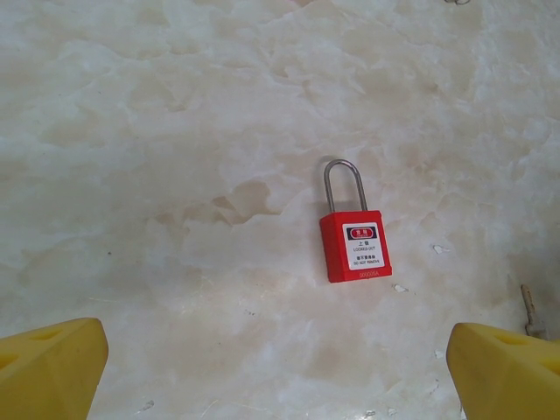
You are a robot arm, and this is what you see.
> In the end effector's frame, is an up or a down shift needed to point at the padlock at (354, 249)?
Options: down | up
down
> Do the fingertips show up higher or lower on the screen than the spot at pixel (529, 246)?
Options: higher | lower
lower
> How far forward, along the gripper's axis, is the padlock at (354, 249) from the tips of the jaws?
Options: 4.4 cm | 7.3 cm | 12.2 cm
12.2 cm
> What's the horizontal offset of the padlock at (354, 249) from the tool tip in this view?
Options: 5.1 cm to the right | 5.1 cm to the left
5.1 cm to the right
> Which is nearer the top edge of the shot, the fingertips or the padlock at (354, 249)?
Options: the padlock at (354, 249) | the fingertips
the padlock at (354, 249)
